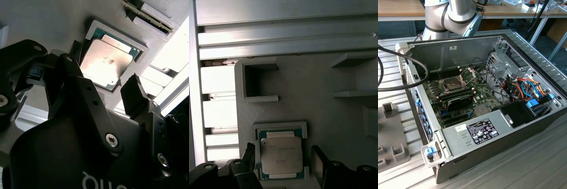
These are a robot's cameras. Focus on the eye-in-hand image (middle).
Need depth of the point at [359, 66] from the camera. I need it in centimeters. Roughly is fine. Around 17 centimeters
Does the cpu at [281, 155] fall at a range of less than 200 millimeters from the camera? Yes
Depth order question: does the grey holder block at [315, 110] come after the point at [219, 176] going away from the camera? Yes
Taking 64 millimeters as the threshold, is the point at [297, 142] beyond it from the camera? Yes
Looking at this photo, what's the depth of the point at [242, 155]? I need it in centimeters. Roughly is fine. Around 17 centimeters
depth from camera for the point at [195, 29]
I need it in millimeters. Around 179 millimeters
